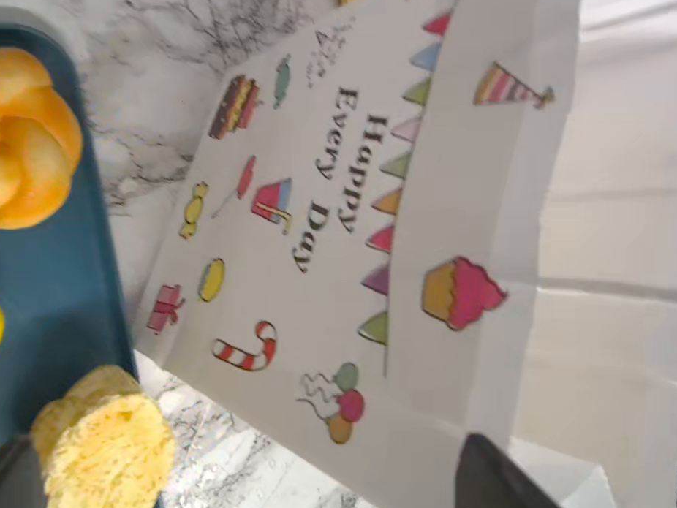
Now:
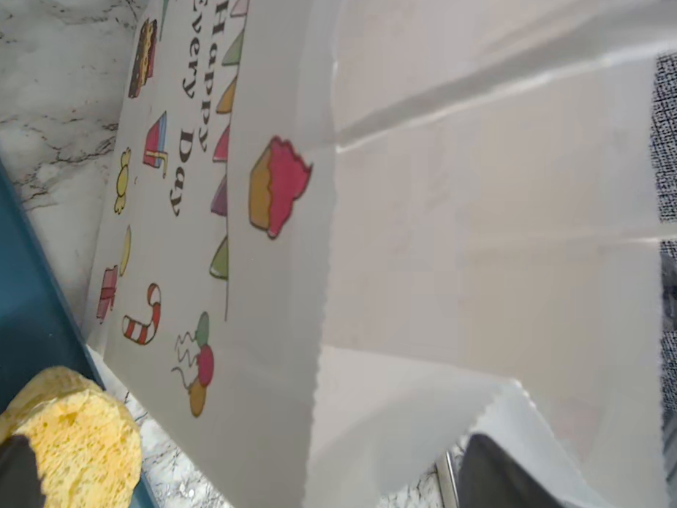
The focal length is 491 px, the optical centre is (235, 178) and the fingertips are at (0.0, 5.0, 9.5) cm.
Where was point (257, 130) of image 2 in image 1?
[434, 241]
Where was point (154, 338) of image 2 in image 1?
[266, 368]
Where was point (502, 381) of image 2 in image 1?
[591, 465]
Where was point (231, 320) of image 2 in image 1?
[391, 378]
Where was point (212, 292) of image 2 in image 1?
[363, 350]
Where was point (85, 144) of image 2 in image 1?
[164, 168]
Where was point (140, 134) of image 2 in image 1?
[228, 177]
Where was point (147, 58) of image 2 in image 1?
[239, 109]
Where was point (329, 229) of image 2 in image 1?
[525, 344]
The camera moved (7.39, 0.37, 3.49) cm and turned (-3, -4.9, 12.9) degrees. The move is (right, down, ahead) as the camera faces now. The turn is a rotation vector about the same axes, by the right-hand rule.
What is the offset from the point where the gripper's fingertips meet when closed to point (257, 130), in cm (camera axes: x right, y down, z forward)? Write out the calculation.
Match in image 1: (434, 241)
Lens distortion: small
With the camera's turn undone = (434, 241) rotated by (3, 4.9, -12.9) degrees = (490, 165)
Shift in x = 490 - 257 = 233 px
Pixels from centre = 490 - 235 = 255 px
Depth = (focal length * move right - pixels from centre * move ahead) / shift = (491 * 7.39 - 255 * 3.49) / 233 = (3628.49 - 889.95) / 233 = 2738.54 / 233 = 11.8 cm
Right of the camera = (x - centre x) * depth / focal length = (257 - 235) * 11.8 / 491 = 0.5 cm
Down from the camera = (y - centre y) * depth / focal length = (130 - 178) * 11.8 / 491 = -1.2 cm
Offset = (right, down, depth) - fingertips = (0.5, -1.2, 11.8) - (0.0, 5.0, 9.5) = (0.5, -6.2, 2.3) cm
Would closing now pinch that exact spot? no
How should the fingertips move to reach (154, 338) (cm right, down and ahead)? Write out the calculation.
Match in image 1: (266, 368)
Lens distortion: small
With the camera's turn undone = (266, 368) rotated by (3, 4.9, -12.9) degrees = (346, 325)
Shift in x = 346 - 154 = 192 px
Pixels from centre = 346 - 235 = 111 px
Depth = (focal length * move right - pixels from centre * move ahead) / shift = (491 * 7.39 - 111 * 3.49) / 192 = (3628.49 - 387.39) / 192 = 3241.1 / 192 = 16.9 cm
Right of the camera: about -2.8 cm
Down from the camera: about 5.2 cm
Offset = (right, down, depth) - fingertips = (-2.8, 5.2, 16.9) - (0.0, 5.0, 9.5) = (-2.8, 0.2, 7.4) cm
Would closing now pinch that exact spot? no
